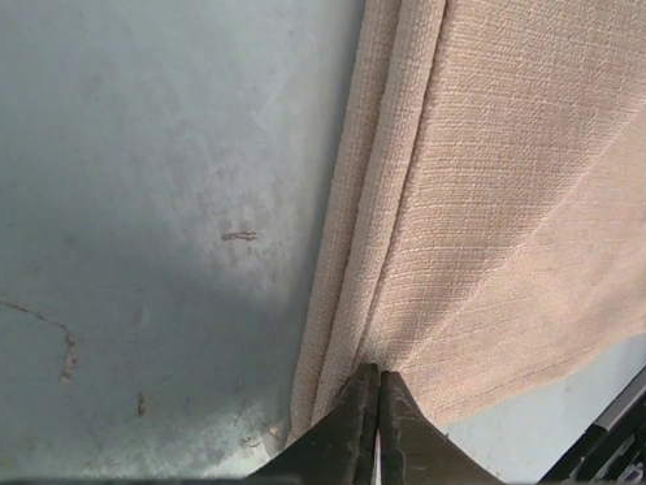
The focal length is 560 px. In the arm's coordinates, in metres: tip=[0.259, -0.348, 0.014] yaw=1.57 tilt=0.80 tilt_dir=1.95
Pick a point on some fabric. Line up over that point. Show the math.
Fabric: at (547, 113)
Spot straight below the gripper: (363, 371)
Error right in the image ≈ 0.060 m
Error up in the image ≈ 0.059 m
Image right, in the arm's axes = (cos(yaw), sin(yaw)) = (cos(1.57), sin(1.57)) = (0.001, 1.000)
Image up, in the arm's axes = (-sin(yaw), cos(yaw)) = (-1.000, 0.001)
Move = error right * image right + error up * image up = 0.060 * (0.001, 1.000) + 0.059 * (-1.000, 0.001) = (-0.059, 0.060) m
Target = tip + move = (0.259, -0.348) + (-0.059, 0.060) = (0.200, -0.288) m
Length of the move = sqrt((-0.059)^2 + 0.060^2) = 0.084 m
Already lined up (within 0.02 m)? 0.084 >= 0.02, so no
